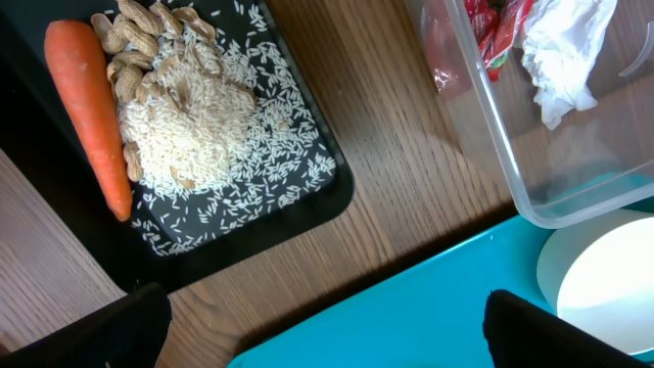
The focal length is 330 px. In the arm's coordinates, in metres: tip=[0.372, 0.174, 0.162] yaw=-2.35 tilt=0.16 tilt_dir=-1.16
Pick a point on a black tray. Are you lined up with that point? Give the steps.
Black tray: pixel (318, 204)
Spot straight below the gripper: (314, 163)
Offset right in the picture ≈ 0.002 m
Offset up in the picture ≈ -0.030 m
Picture right, in the arm's axes = (cos(yaw), sin(yaw)) = (cos(-2.35), sin(-2.35)) = (-0.703, -0.711)
Picture up, in the arm's axes = (-sin(yaw), cos(yaw)) = (0.711, -0.703)
Move = offset right × picture right + offset up × picture up = 0.002 × (-0.703, -0.711) + (-0.030) × (0.711, -0.703) = (-0.023, 0.020) m
Target = tip + move = (0.372, 0.174) + (-0.023, 0.020) = (0.349, 0.194) m
Length of the move = √((-0.023)² + 0.020²) = 0.030 m
Lined up (within 0.02 m)? 0.030 ≥ 0.02, so no
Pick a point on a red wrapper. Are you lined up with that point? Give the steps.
Red wrapper: pixel (488, 25)
Spot straight below the gripper: (314, 163)
Offset right in the picture ≈ 0.107 m
Offset up in the picture ≈ 0.095 m
Picture right, in the arm's axes = (cos(yaw), sin(yaw)) = (cos(-2.35), sin(-2.35)) = (-0.703, -0.711)
Picture up, in the arm's axes = (-sin(yaw), cos(yaw)) = (0.711, -0.703)
Move = offset right × picture right + offset up × picture up = 0.107 × (-0.703, -0.711) + 0.095 × (0.711, -0.703) = (-0.008, -0.143) m
Target = tip + move = (0.372, 0.174) + (-0.008, -0.143) = (0.364, 0.031) m
Length of the move = √((-0.008)² + (-0.143)²) = 0.143 m
Lined up (within 0.02 m)? 0.143 ≥ 0.02, so no
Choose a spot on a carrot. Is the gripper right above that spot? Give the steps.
Carrot: pixel (91, 112)
Spot straight below the gripper: (314, 163)
Offset right in the picture ≈ -0.144 m
Offset up in the picture ≈ 0.040 m
Picture right, in the arm's axes = (cos(yaw), sin(yaw)) = (cos(-2.35), sin(-2.35)) = (-0.703, -0.711)
Picture up, in the arm's axes = (-sin(yaw), cos(yaw)) = (0.711, -0.703)
Move = offset right × picture right + offset up × picture up = -0.144 × (-0.703, -0.711) + 0.040 × (0.711, -0.703) = (0.130, 0.074) m
Target = tip + move = (0.372, 0.174) + (0.130, 0.074) = (0.502, 0.248) m
Length of the move = √(0.130² + 0.074²) = 0.150 m
Lined up (within 0.02 m)? 0.150 ≥ 0.02, so no
